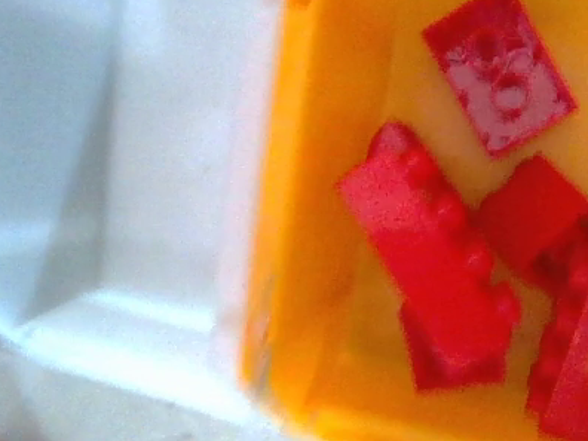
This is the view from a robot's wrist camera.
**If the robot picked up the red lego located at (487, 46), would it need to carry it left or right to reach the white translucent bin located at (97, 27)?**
Left

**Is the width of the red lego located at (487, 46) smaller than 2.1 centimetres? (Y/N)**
N

